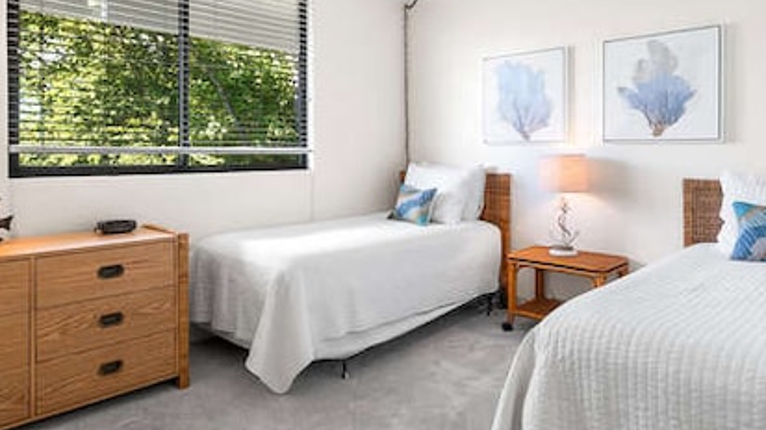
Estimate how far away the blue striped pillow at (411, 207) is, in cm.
372.5
